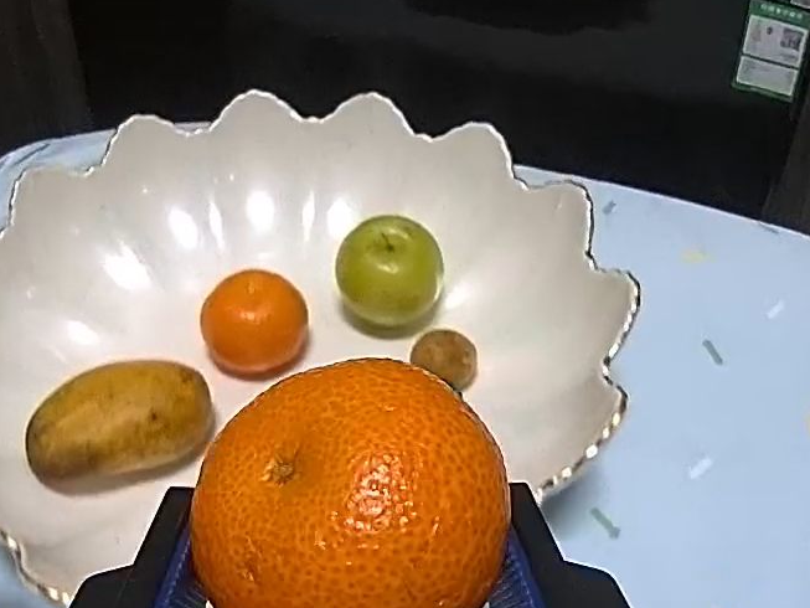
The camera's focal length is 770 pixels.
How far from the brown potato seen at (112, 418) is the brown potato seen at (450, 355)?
Looks like 13.5 cm.

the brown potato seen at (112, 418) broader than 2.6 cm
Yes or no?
yes

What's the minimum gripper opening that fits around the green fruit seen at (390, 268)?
About 4.6 cm across.

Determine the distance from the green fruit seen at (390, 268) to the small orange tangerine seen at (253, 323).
Best guess: 6.1 cm.

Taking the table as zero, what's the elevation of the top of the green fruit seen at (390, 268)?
Its top is 5.4 cm up.

